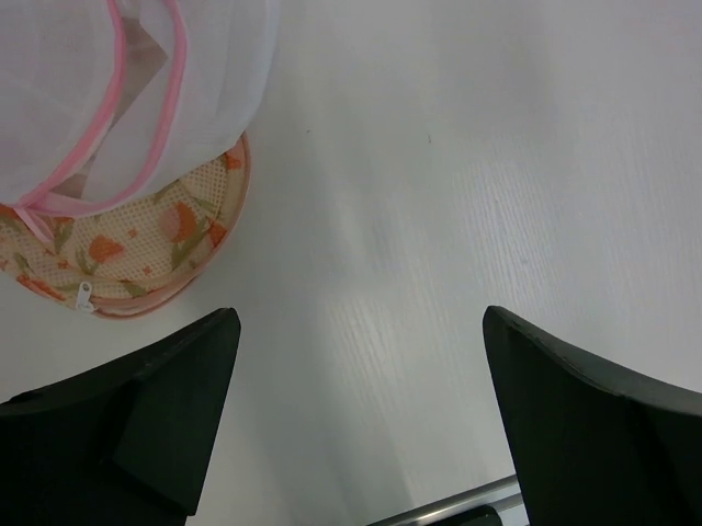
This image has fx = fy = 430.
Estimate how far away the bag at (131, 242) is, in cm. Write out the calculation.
Actual span ≈ 15.3 cm
Opposite edges: (14, 277), (239, 210)
Span in the image = √((239 - 14)² + (277 - 210)²) = 235 px
Distance = focal length × actual span / span in the image = 430 × 15.3 / 235 = 28.0 cm
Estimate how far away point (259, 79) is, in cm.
27.8
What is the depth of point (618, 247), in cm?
32.7
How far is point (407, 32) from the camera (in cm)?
29.3
